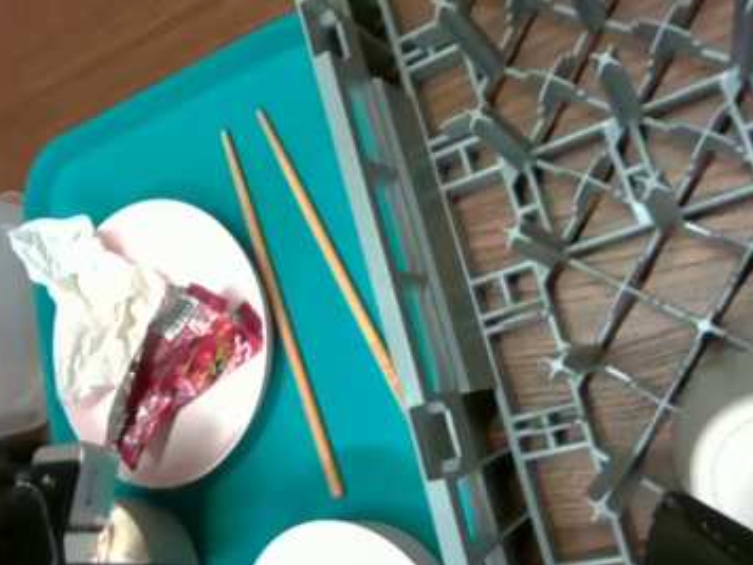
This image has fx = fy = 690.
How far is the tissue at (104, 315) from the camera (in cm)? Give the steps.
Real span ≈ 11.4 cm
Edges: (73, 218), (124, 375)
Span in pixels = sqrt((124 - 73)^2 + (375 - 218)^2) = 165 px
Distance from the camera = focal length * real span / span in pixels = 690 * 11.4 / 165 = 47.7 cm
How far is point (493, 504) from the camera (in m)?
0.298
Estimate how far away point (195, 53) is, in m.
0.478
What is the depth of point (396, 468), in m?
0.380
